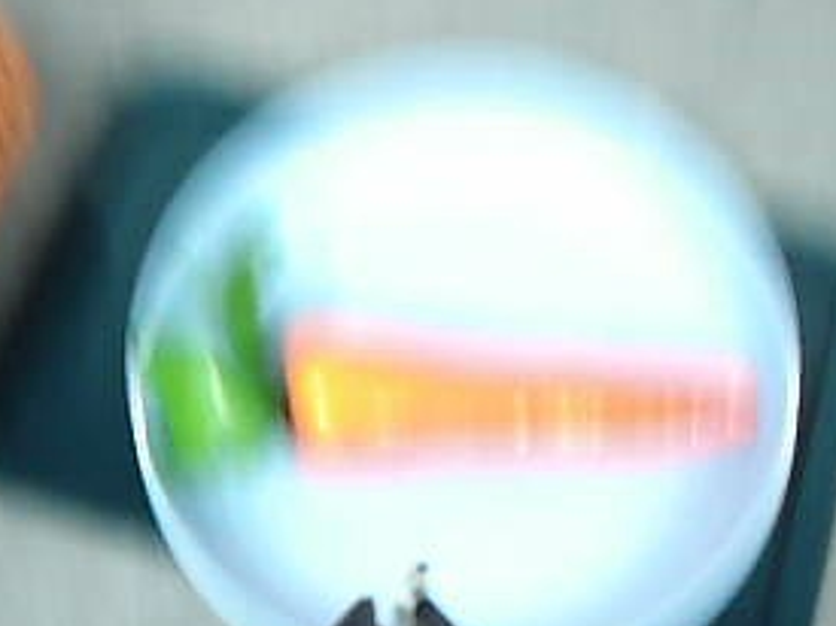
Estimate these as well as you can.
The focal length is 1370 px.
What's the span of the carrot at column 384, row 390 along its longest direction? 138 millimeters
